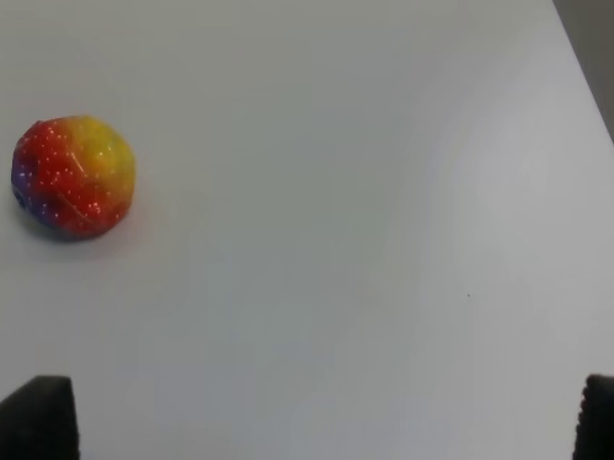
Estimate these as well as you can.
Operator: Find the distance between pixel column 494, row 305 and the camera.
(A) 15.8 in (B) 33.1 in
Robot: A
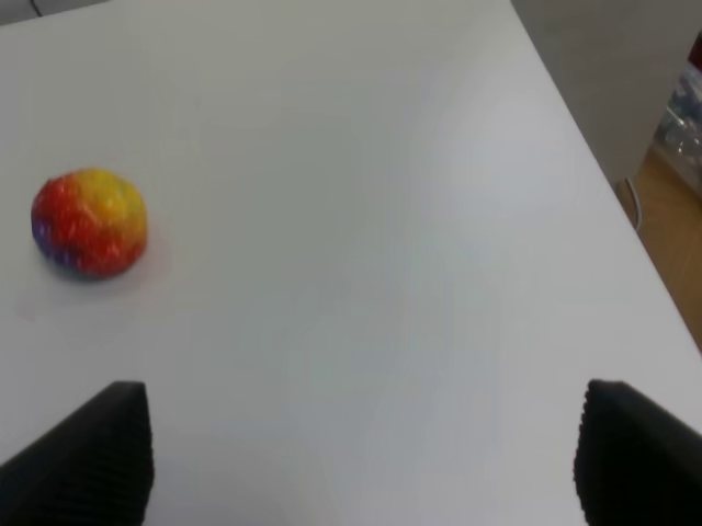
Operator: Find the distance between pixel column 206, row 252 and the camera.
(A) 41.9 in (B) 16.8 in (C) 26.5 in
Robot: B
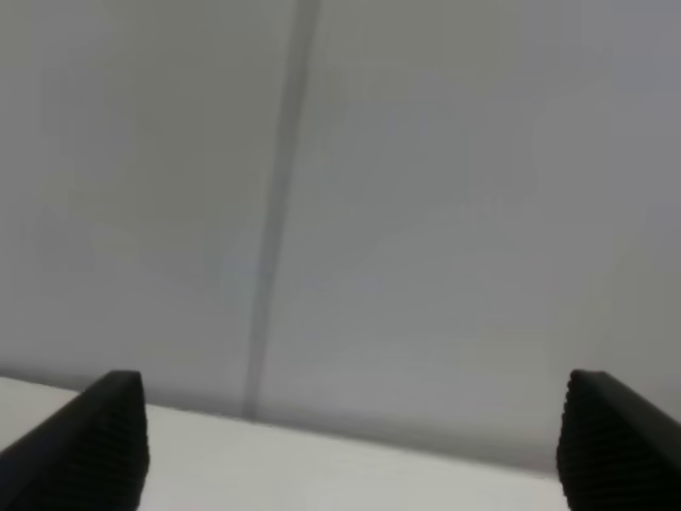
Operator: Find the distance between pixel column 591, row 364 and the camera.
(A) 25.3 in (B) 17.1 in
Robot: A
